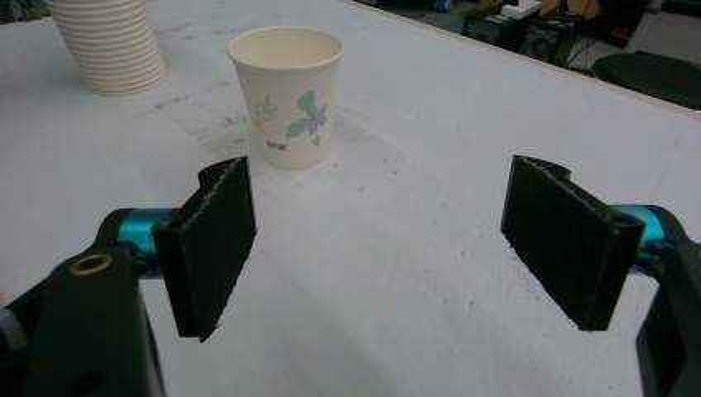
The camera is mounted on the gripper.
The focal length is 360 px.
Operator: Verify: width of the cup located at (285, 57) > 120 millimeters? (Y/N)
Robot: N
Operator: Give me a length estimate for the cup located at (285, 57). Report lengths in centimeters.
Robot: Around 9.9 centimeters, longest side.
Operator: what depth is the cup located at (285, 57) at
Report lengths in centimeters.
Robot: Approximately 26.1 centimeters.
